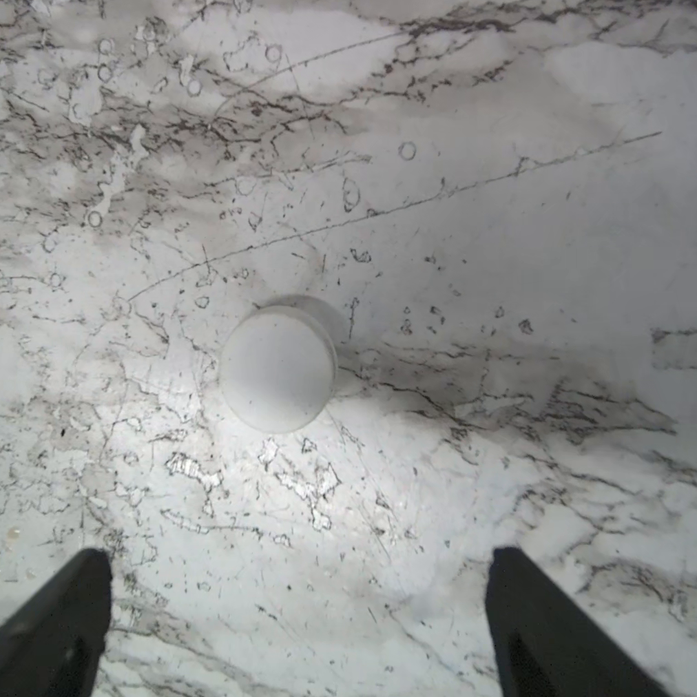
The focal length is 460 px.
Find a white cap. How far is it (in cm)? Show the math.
Position in the image: (279, 357)
Edges: (243, 420), (313, 318)
Size in the image = √((313 − 243)² + (420 − 318)²) = 124 px
Physical size ≈ 3.8 cm
Depth = focal length × physical size / size in the image = 460 × 3.8 / 124 = 14.1 cm
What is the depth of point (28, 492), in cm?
18.1
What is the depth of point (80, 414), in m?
0.175
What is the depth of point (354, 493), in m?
0.164
